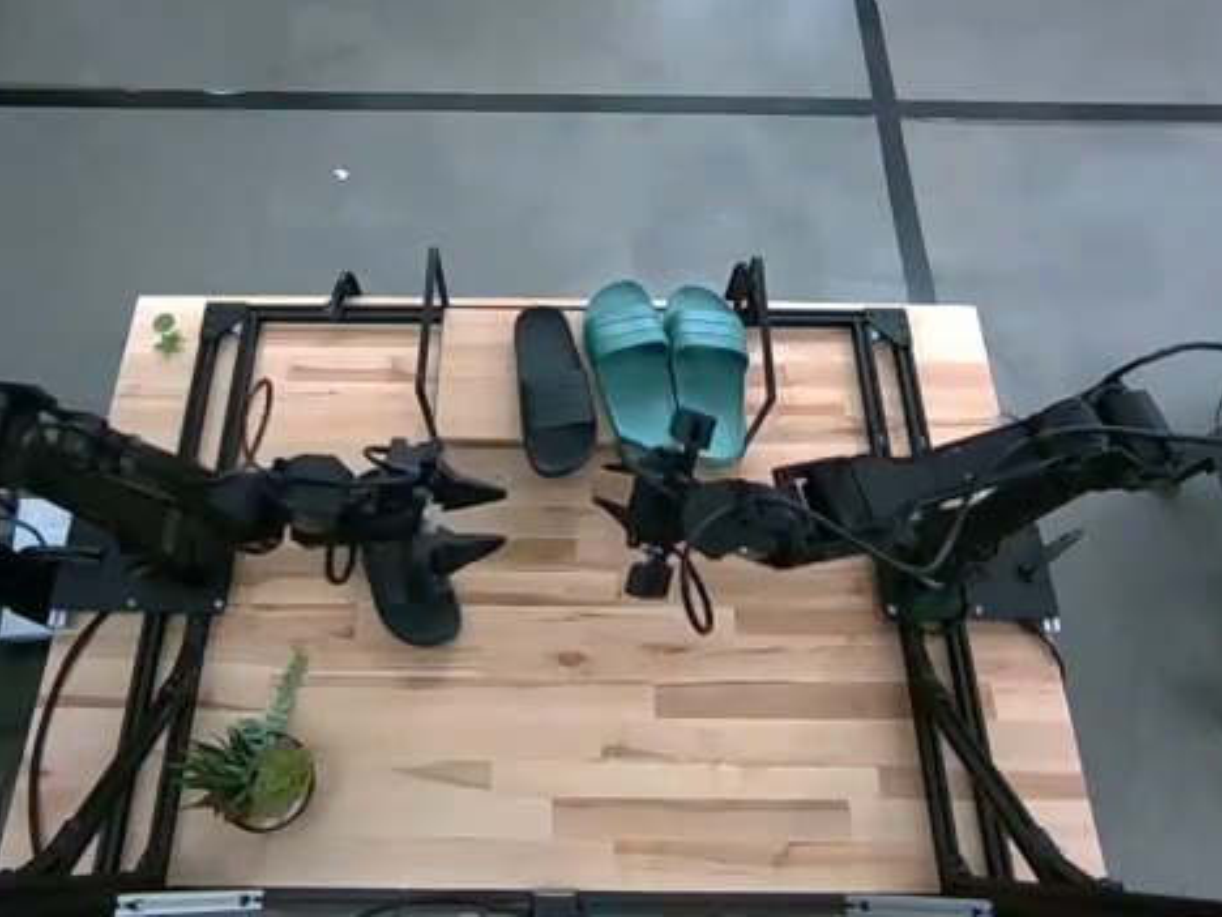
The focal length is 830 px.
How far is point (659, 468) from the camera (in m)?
0.774
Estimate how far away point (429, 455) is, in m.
0.892
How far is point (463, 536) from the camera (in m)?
0.820
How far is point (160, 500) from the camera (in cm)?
77.2
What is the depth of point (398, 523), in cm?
83.1
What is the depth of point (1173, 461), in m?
0.681
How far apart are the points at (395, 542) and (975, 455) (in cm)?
53.2
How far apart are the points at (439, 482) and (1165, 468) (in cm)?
64.9
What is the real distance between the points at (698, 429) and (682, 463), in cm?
3.8
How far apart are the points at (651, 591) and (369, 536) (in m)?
0.286
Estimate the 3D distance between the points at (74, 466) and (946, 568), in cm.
85.6
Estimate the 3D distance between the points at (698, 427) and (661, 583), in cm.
14.9
